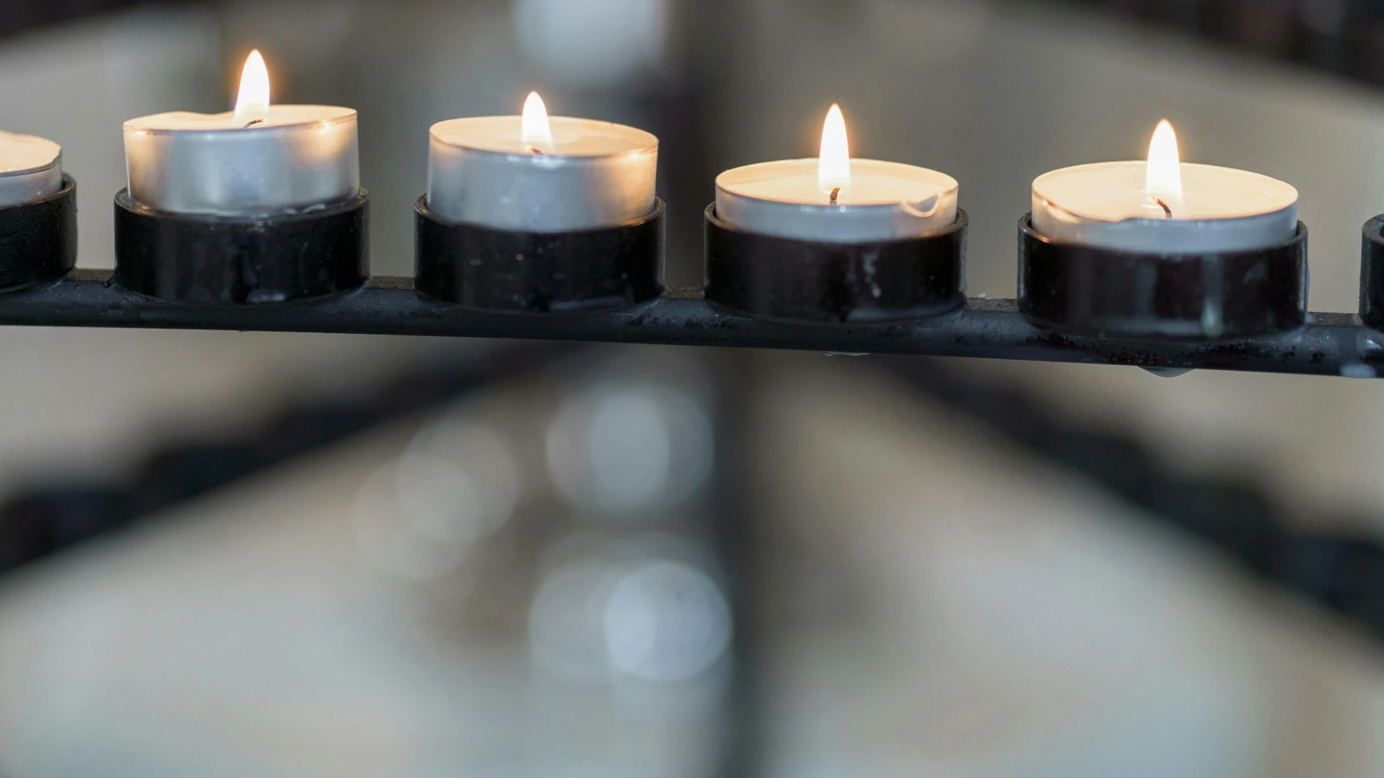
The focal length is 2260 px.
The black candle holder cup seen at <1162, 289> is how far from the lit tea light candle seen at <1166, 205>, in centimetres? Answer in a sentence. Going straight from the lit tea light candle seen at <1166, 205> to the black candle holder cup seen at <1162, 289> covers 1.8 centimetres.
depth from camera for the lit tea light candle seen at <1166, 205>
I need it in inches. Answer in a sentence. From the lens, the lit tea light candle seen at <1166, 205> is about 12.9 inches away.
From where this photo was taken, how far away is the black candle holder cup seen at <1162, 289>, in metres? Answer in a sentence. The distance from the camera to the black candle holder cup seen at <1162, 289> is 0.316 metres.
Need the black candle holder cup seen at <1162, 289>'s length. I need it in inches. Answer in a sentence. The maximum extent of the black candle holder cup seen at <1162, 289> is roughly 1.6 inches.
